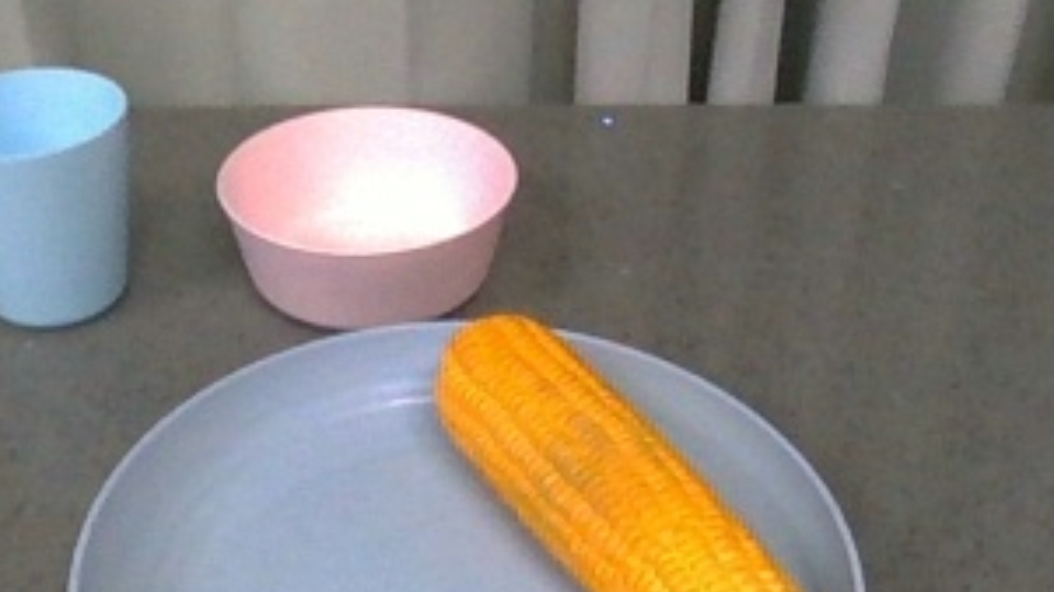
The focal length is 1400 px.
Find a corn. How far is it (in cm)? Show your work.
Pixel: (569, 453)
Endpoints: (565, 567), (681, 455)
Span in the image = sqrt((681 - 565)^2 + (567 - 455)^2) = 161 px
Actual span: about 4.7 cm
Distance from the camera = focal length * actual span / span in the image = 1400 * 4.7 / 161 = 40.9 cm
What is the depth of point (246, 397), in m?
0.48
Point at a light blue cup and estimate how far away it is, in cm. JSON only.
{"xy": [47, 197], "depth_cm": 52.0}
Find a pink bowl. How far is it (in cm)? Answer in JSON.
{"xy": [365, 208], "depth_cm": 61.8}
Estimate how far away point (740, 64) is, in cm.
71.2
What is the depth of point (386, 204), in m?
0.62
